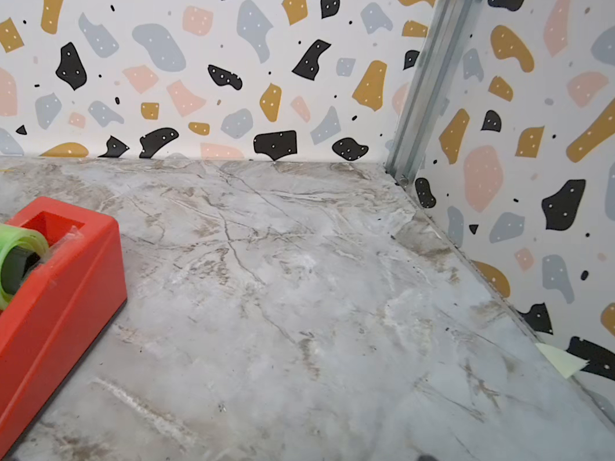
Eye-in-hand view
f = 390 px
Operator: I'd like to know which is nearer the camera: the spot at (x=78, y=87) or the spot at (x=578, y=453).
Robot: the spot at (x=578, y=453)
Operator: Please report the distance between the lens and the spot at (x=209, y=299). In mm, please.
Robot: 272 millimetres
Operator: I want to know how far the spot at (x=324, y=440) is from the camera. In mm, please.
Robot: 211 millimetres
Operator: The spot at (x=355, y=37) or the spot at (x=3, y=61), farther from camera?
Robot: the spot at (x=355, y=37)
